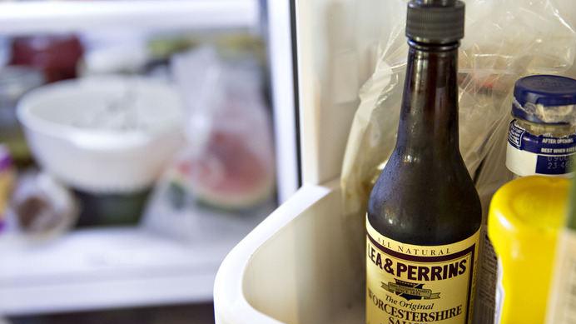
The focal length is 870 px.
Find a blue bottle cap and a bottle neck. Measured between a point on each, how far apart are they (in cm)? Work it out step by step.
Blue bottle cap: pixel (546, 94), depth ~ 51.1 cm
Bottle neck: pixel (430, 99), depth ~ 53.6 cm
Offset in the image plane ~ 6.5 cm
Depth offset = 53.6 - 51.1 = 2.5 cm
Total distance = sqrt(offset in the image plane**2 + depth offset**2) = sqrt(6.5**2 + 2.5**2) = 7.0 cm
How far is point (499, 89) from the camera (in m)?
0.567
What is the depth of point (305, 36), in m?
0.577
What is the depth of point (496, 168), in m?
0.580
